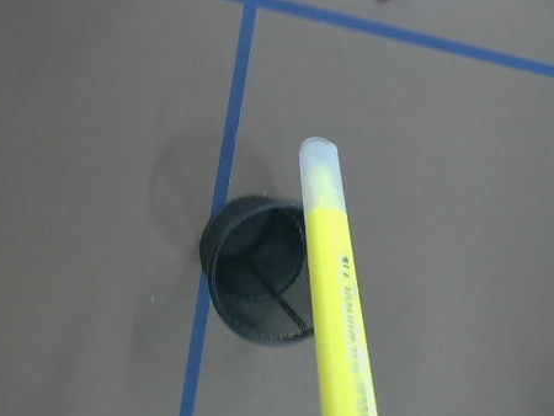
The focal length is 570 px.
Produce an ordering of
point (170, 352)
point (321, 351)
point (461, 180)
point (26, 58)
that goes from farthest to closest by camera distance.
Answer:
point (461, 180) > point (170, 352) > point (26, 58) > point (321, 351)

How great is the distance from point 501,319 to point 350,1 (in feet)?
0.98

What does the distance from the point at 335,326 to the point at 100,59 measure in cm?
30.2

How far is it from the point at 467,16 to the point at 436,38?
0.03 metres

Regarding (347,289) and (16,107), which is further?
(16,107)

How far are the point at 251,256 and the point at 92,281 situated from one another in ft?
0.38

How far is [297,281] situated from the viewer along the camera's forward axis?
434mm

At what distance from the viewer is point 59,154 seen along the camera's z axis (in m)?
0.41

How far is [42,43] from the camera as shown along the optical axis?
396mm

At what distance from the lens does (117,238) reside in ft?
1.38

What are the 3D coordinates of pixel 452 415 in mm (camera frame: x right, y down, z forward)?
(153, 181, 496)

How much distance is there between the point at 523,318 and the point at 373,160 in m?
0.20

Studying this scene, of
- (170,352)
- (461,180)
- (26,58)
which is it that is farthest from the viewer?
(461,180)

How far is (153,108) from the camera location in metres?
0.41

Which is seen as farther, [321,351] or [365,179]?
[365,179]

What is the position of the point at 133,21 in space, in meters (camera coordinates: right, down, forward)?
(-0.100, -0.131, 0.405)

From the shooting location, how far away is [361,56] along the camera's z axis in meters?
0.44

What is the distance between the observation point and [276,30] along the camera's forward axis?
42.5 centimetres

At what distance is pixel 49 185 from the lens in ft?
1.34

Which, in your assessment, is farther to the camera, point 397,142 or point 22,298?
point 397,142

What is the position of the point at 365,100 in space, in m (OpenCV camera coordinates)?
(0.069, -0.085, 0.445)

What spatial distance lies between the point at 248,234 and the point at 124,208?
0.297ft

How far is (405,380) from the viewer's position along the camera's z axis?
18.99 inches
